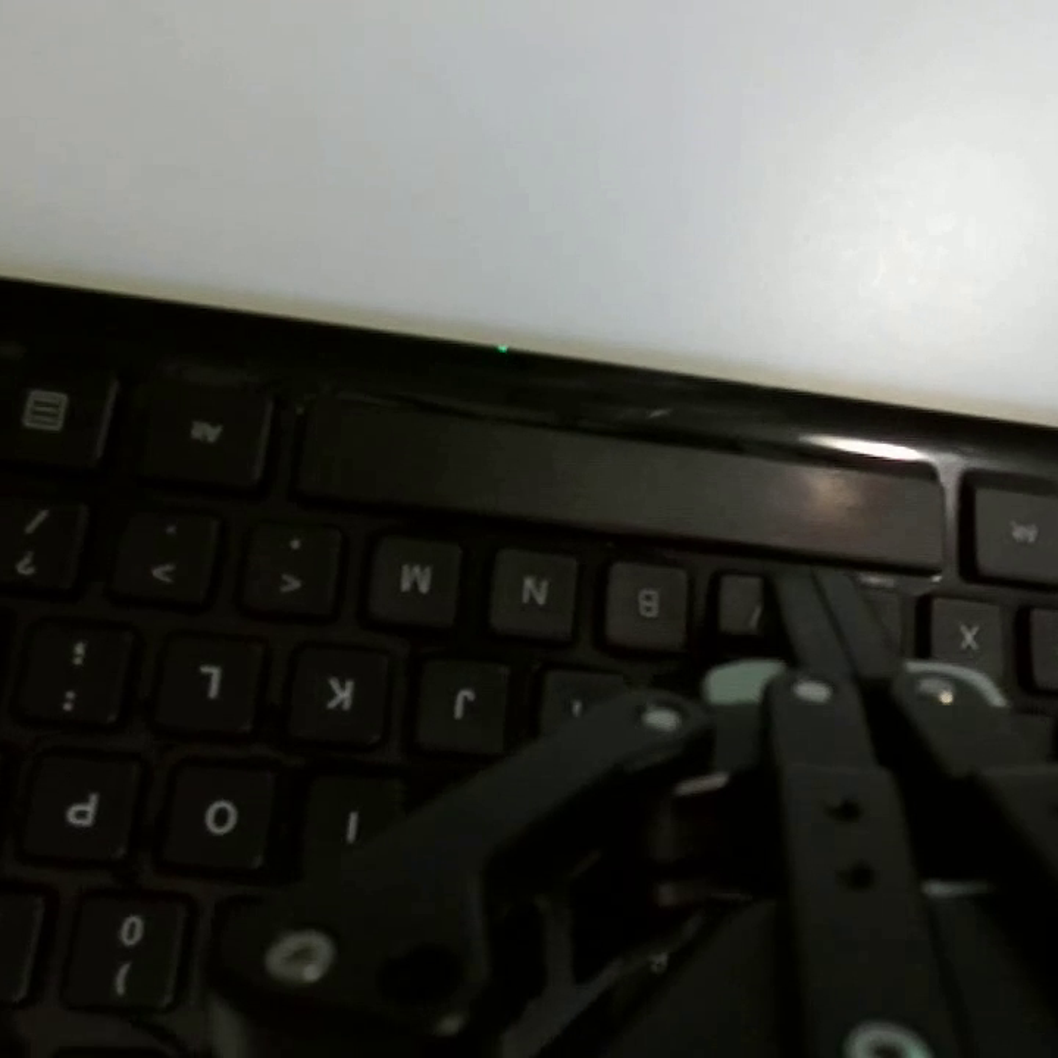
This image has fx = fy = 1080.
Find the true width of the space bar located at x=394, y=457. About 16 millimetres.
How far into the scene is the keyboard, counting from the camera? About 163 millimetres.
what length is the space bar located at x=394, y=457 About 110 millimetres.
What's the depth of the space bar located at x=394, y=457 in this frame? About 175 millimetres.
